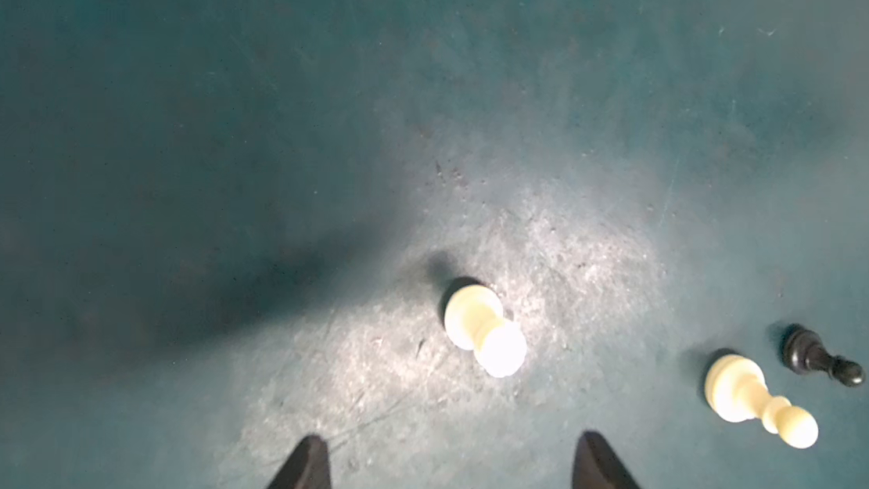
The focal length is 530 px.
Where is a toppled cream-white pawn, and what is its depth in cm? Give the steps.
Location: (479, 329)
Edge pixels: (455, 291), (513, 372)
Size in the image = √((513 - 455)² + (372 - 291)²) = 100 px
Physical size ≈ 2.7 cm
Distance from the camera = focal length · physical size / size in the image = 530 · 2.7 / 100 = 14.3 cm
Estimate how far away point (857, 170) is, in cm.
19.4
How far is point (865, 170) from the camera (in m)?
0.195
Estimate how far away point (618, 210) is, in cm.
16.6
